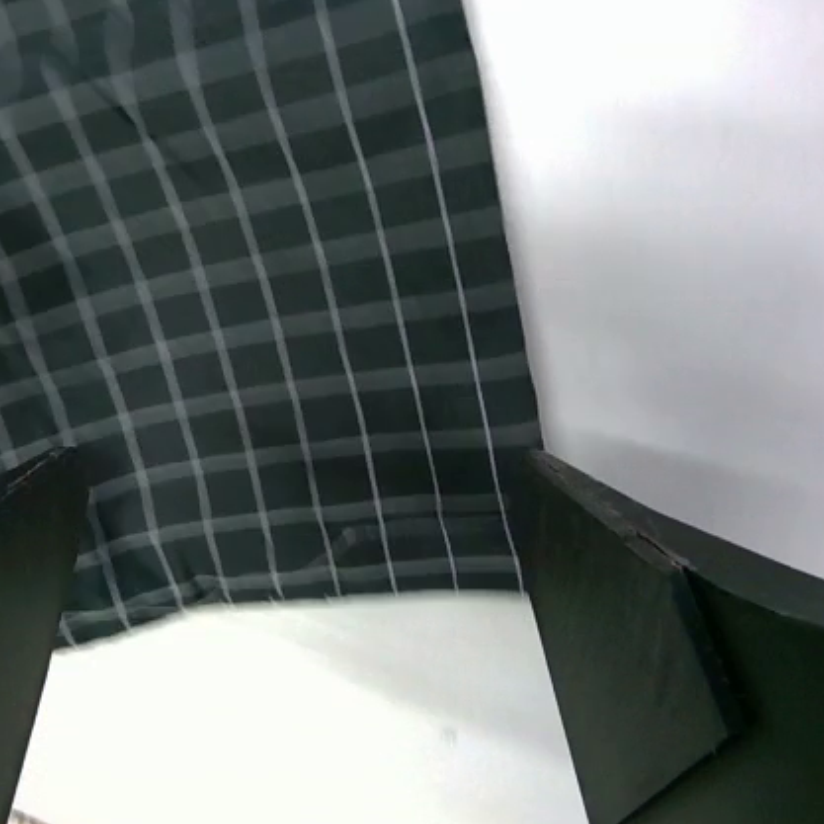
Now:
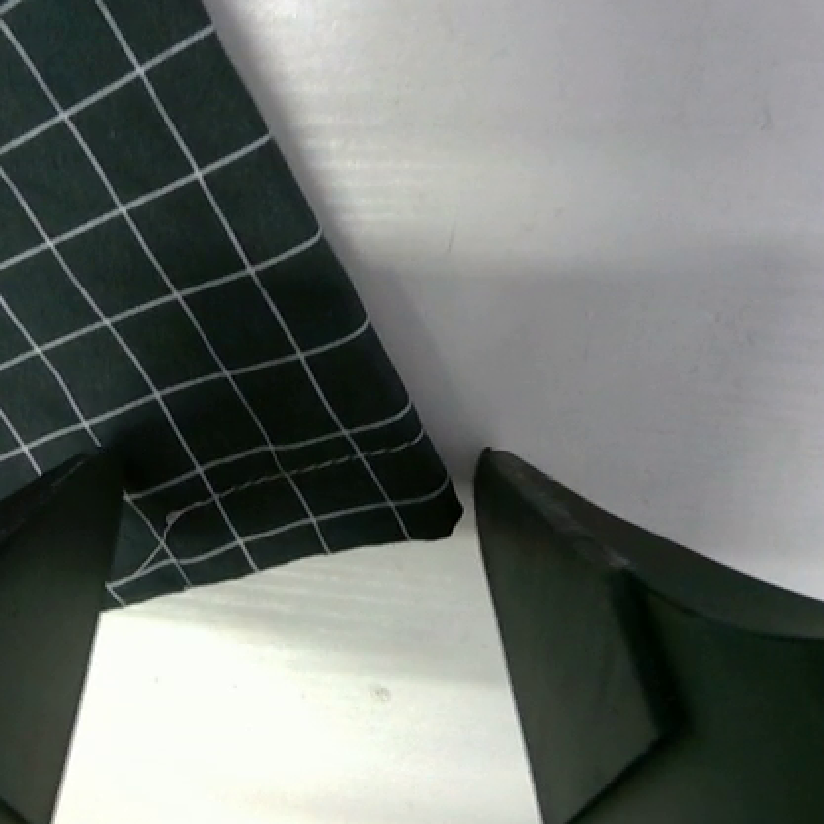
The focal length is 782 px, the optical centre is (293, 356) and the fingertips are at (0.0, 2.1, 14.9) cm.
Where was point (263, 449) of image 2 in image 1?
[431, 496]
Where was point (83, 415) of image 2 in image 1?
[306, 439]
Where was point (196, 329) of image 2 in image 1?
[415, 397]
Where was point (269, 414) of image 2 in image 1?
[445, 469]
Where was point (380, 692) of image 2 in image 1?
[448, 736]
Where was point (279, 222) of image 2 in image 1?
[502, 334]
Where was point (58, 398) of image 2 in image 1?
[288, 421]
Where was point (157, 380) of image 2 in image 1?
[369, 427]
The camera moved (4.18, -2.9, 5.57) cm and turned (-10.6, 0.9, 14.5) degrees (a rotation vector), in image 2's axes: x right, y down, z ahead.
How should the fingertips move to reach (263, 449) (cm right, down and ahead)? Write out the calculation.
Same point in image 1: (431, 496)
Lens distortion: small
Without the rotation = (431, 496) rotated by (10.6, -0.9, -14.5) degrees = (429, 314)
Shift in x = 429 − 263 = 166 px
Pixels from centre = 429 − 293 = 136 px
Depth = (focal length × move right − pixels from centre × move ahead) ÷ shift = (782 × 4.18 − 136 × 5.57) ÷ 166 = (3268.76 − 757.52) ÷ 166 = 2511.24 ÷ 166 = 15.1 cm
Right of the camera = (x − centre x) × depth ÷ focal length = (263 − 293) × 15.1 ÷ 782 = -0.6 cm
Down from the camera = (y − centre y) × depth ÷ focal length = (449 − 356) × 15.1 ÷ 782 = 1.8 cm
From the fingertips = (right, down, depth) − fingertips = (-0.6, 1.8, 15.1) − (0.0, 2.1, 14.9) = (-0.6, -0.3, 0.2) cm
Between the fingers? yes
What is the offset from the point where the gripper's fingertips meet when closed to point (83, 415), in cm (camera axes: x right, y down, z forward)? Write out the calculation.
Same point in image 1: (306, 439)
Lens distortion: small
Without the rotation = (306, 439) rotated by (10.6, -0.9, -14.5) degrees = (296, 291)
Shift in x = 296 − 83 = 213 px
Pixels from centre = 296 − 293 = 3 px
Depth = (focal length × move right − pixels from centre × move ahead) ÷ shift = (782 × 4.18 − 3 × 5.57) ÷ 213 = (3268.76 − 16.71) ÷ 213 = 3252.05 ÷ 213 = 15.3 cm
Right of the camera = (x − centre x) × depth ÷ focal length = (83 − 293) × 15.3 ÷ 782 = -4.1 cm
Down from the camera = (y − centre y) × depth ÷ focal length = (415 − 356) × 15.3 ÷ 782 = 1.2 cm
From the fingertips = (right, down, depth) − fingertips = (-4.1, 1.2, 15.3) − (0.0, 2.1, 14.9) = (-4.1, -0.9, 0.4) cm
Between the fingers? maybe
